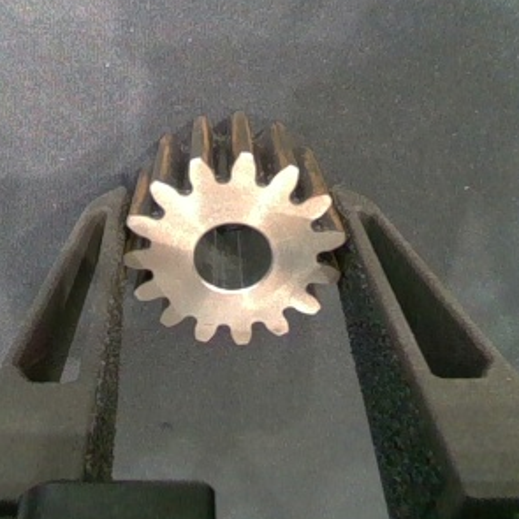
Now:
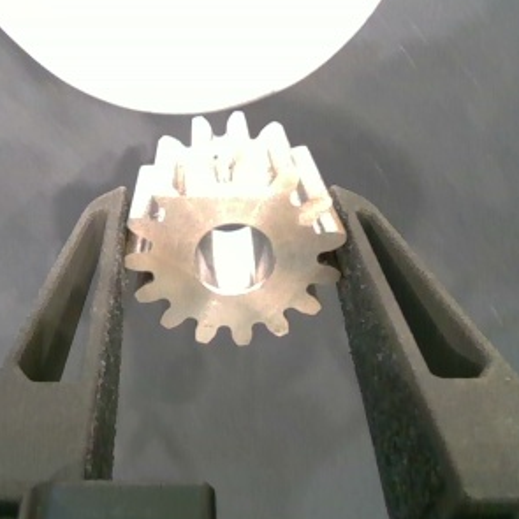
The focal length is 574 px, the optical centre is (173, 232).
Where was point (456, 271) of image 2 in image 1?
[394, 133]
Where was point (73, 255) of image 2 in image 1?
on the gripper
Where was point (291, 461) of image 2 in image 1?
[198, 430]
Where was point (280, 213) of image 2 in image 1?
moved
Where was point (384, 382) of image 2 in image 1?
on the gripper
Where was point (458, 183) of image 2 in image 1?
out of view
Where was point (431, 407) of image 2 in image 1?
on the gripper
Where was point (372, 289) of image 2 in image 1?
on the gripper
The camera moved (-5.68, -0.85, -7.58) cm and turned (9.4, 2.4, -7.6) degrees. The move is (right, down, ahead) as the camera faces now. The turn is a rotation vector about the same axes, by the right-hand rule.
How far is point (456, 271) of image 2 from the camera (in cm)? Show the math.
Same point in image 1: (394, 133)
Lens distortion: small
With the camera's turn undone = (394, 133) rotated by (-9.4, -2.4, 7.6) degrees = (369, 256)
Disparity in x = 369 - 456 = -87 px
Pixels from centre = 369 - 173 = 196 px
Depth = (focal length · move right - pixels from centre · move ahead) / disparity = (574 · (-5.68) - 196 · (-7.58)) / (-87) = (-3260.32 - (-1485.68)) / (-87) = -1774.64 / (-87) = 20.4 cm
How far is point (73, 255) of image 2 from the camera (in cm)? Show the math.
Same point in image 1: it moves with the camera, so can't triangulate
Depth ≈ 9.7 cm
